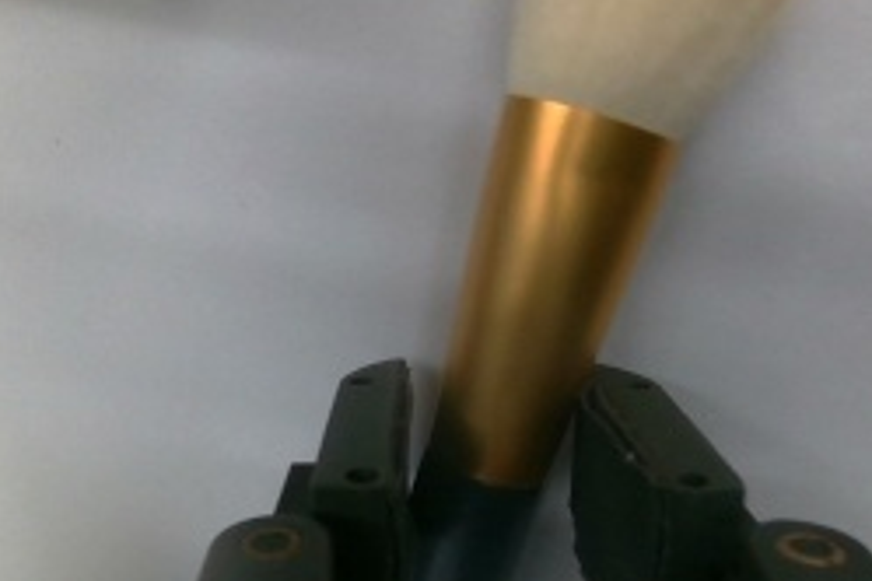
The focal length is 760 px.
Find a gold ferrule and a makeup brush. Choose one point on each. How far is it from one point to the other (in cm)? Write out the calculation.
Gold ferrule: pixel (579, 166), depth ≈ 7.4 cm
Makeup brush: pixel (642, 33), depth ≈ 7.6 cm
Gap across the image ≈ 1.5 cm
Depth gap = 7.6 − 7.4 = 0.2 cm
Total distance = √(gap across the image² + depth gap²) = √(1.5² + 0.2²) = 1.5 cm
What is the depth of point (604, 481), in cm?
8.1
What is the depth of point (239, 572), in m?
0.063
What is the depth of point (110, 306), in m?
0.114
